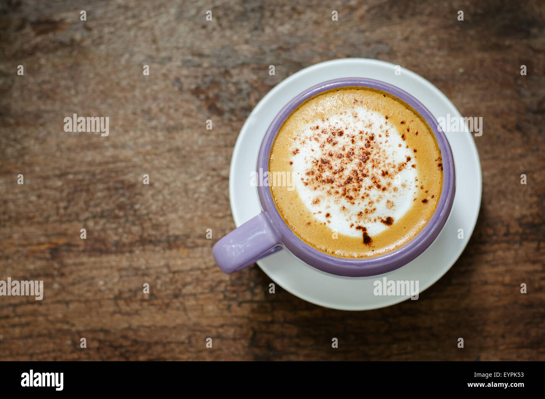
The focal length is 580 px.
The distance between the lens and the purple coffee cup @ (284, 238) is 30.9 cm.
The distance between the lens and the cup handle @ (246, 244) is 30.8 cm.
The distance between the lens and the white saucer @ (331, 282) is 35.8 cm.
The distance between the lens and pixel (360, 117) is 32.6 cm.
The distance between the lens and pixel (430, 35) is 41.6 cm.
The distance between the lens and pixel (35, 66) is 43.2 cm.
